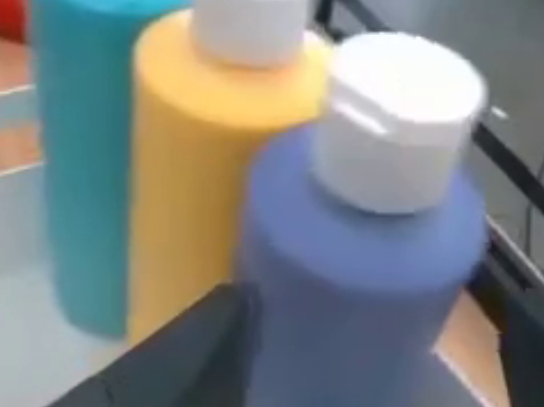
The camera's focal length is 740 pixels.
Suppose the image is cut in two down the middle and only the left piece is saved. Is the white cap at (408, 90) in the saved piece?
No

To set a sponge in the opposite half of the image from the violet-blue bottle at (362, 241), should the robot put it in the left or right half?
Left

